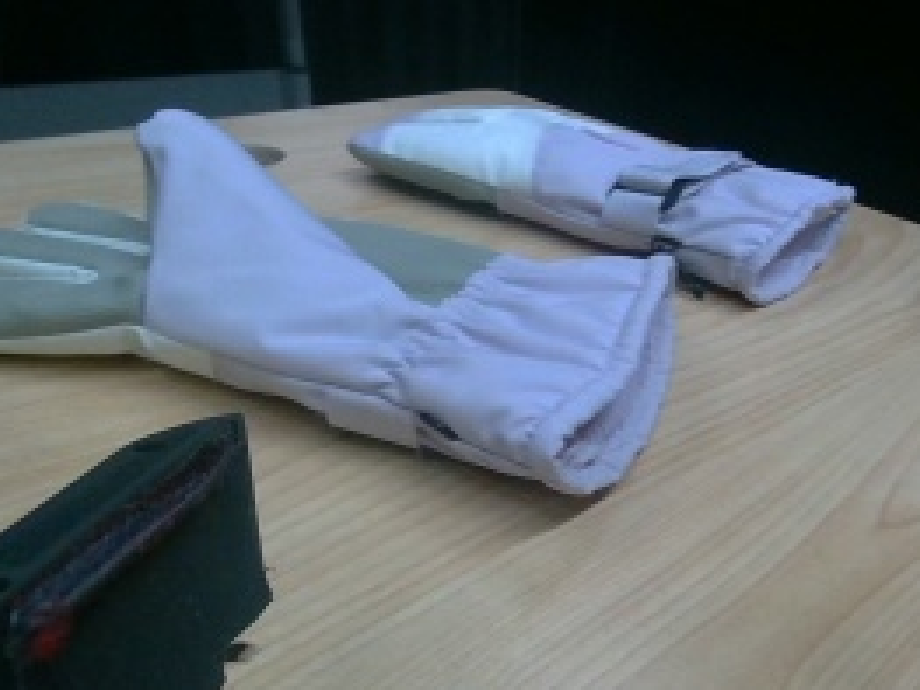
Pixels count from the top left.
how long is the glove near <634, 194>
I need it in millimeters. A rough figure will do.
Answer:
221 millimetres
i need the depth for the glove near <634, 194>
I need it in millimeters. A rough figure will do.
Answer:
317 millimetres
